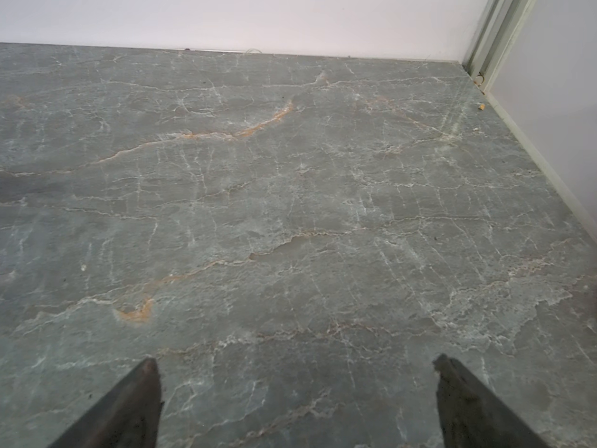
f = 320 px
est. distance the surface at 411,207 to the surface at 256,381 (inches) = 6.1
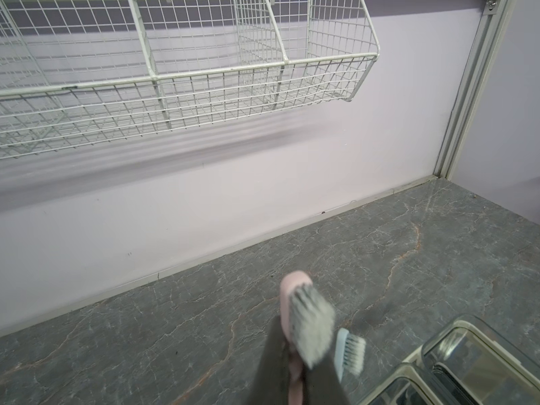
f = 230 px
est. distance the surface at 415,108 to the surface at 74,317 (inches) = 29.7
